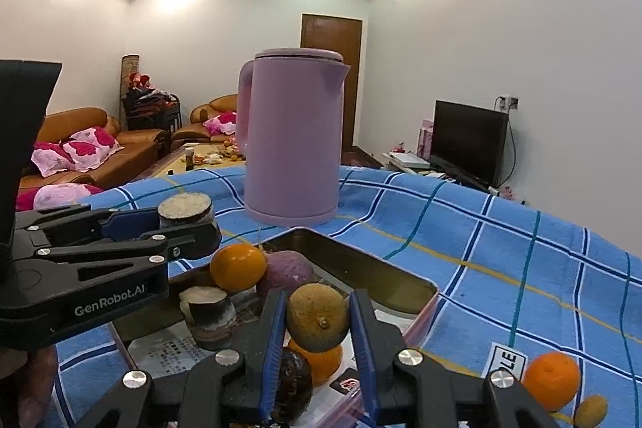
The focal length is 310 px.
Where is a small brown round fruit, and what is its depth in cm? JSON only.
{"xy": [315, 317], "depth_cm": 11.0}
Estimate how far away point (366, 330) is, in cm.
9.2
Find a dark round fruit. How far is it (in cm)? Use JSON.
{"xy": [293, 380], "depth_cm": 14.9}
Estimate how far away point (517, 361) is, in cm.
19.2
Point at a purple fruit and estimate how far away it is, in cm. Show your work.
Position in the image: (289, 270)
Opposite edges: (267, 270), (315, 272)
Size in pixels = sqrt((315 - 267)^2 + (272 - 270)^2) = 48 px
Actual size: about 3.8 cm
Depth = focal length * actual size / size in pixels = 310 * 3.8 / 48 = 24.5 cm
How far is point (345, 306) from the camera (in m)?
0.114
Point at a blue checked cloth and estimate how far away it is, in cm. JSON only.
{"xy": [561, 275], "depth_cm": 28.1}
